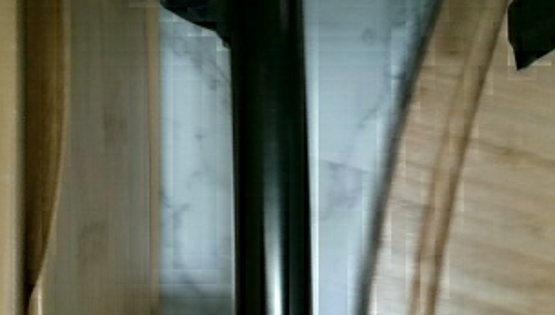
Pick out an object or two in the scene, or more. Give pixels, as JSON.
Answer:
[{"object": "handle", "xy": [273, 195]}]

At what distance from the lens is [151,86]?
0.224 meters

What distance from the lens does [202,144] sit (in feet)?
0.784

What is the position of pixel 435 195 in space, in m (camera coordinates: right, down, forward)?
(0.062, 0.015, 0.221)

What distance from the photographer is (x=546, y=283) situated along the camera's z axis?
22.0cm

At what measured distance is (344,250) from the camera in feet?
0.782

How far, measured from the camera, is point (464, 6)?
0.221 metres

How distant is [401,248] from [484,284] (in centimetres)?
3.5

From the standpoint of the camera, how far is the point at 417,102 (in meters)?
0.221

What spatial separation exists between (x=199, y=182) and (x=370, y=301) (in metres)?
0.085

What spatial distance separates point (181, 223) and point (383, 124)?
95mm

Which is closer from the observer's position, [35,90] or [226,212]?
[35,90]

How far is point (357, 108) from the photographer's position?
23.9 centimetres

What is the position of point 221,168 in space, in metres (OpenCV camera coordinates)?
(-0.024, 0.005, 0.240)

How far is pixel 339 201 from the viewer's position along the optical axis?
0.784ft

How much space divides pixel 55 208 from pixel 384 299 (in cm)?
13.8

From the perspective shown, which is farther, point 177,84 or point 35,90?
point 177,84
